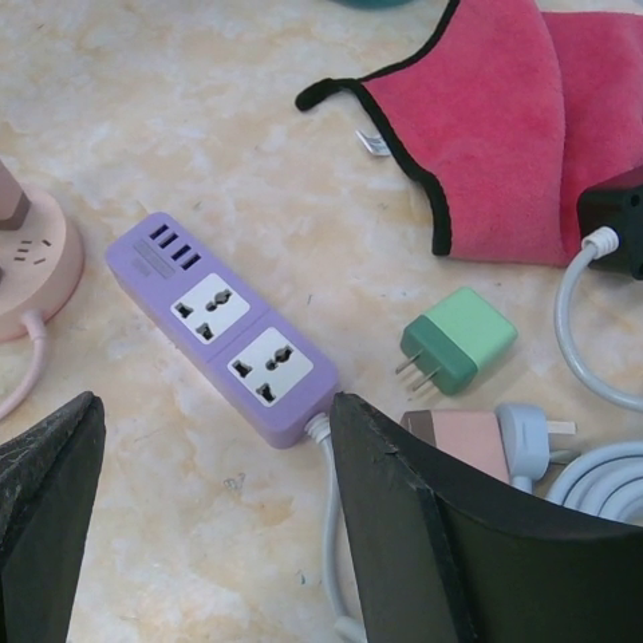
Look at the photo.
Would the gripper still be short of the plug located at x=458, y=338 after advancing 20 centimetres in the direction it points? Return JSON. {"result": false}
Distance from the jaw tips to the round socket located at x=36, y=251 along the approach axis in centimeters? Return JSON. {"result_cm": 19.3}
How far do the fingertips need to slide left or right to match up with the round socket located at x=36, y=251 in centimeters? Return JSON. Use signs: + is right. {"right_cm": -12.2}
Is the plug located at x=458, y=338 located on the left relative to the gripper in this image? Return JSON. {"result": false}
